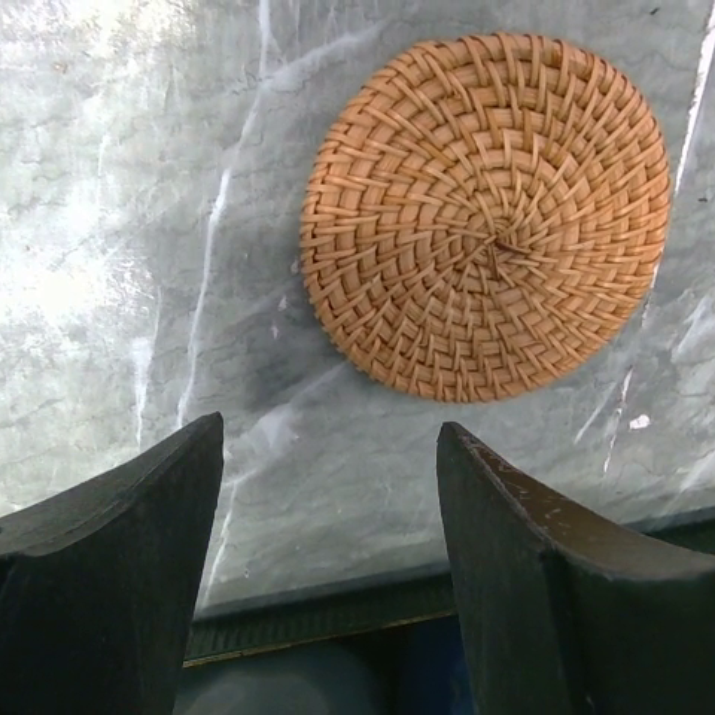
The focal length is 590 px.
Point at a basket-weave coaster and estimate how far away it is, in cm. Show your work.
Location: (484, 216)
Opposite edges: (473, 399), (496, 35)
Size in pixels = √((496 − 473)² + (399 − 35)²) = 365 px
Actual size ≈ 9.5 cm
Distance from the camera = focal length × actual size / size in pixels = 590 × 9.5 / 365 = 15.4 cm
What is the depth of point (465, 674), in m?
0.186
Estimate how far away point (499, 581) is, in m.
0.086
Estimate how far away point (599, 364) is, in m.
0.181
